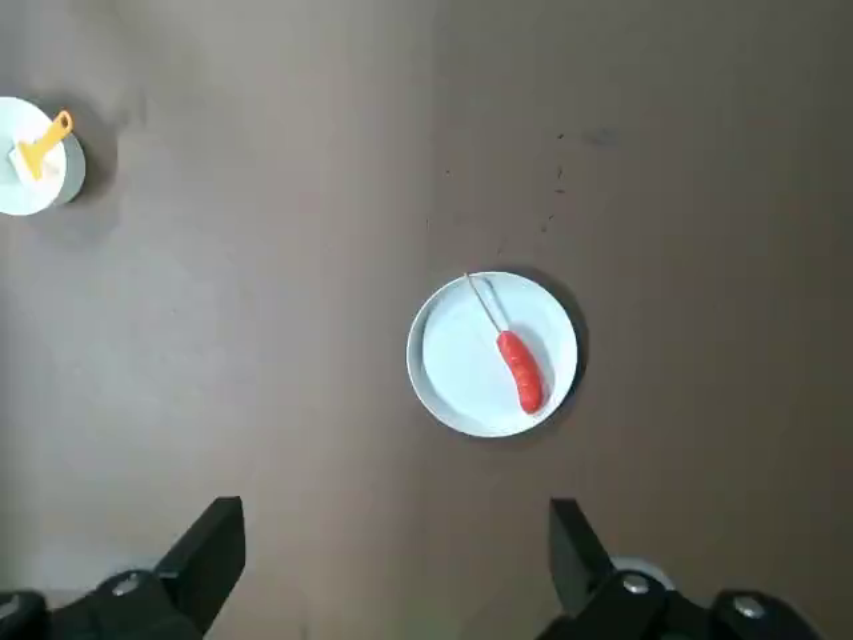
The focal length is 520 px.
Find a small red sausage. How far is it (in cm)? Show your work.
Location: (513, 350)
Edges: (507, 331), (538, 409)
Span in the image = √((538 - 507)² + (409 - 331)²) = 84 px
True span ≈ 9.2 cm
Depth = focal length · true span / span in the image = 520 · 9.2 / 84 = 57.0 cm
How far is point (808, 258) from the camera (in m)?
0.529
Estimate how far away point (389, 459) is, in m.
0.605
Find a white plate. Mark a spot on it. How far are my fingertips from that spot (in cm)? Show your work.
Where the fingertips would meet: at (400, 503), depth ≈ 15.6 cm
White plate: at (460, 376), depth ≈ 57.8 cm
Ahead = object depth - fingertip depth = 57.8 - 15.6 = 42.2 cm
Right of the fingertips ≈ 4.4 cm
Down from the fingertips ≈ 0.6 cm
Straight-line distance = √(ahead² + right² + down²) = √(42.2² + 4.4² + 0.6²) = 42.4 cm
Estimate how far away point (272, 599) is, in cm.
64.7
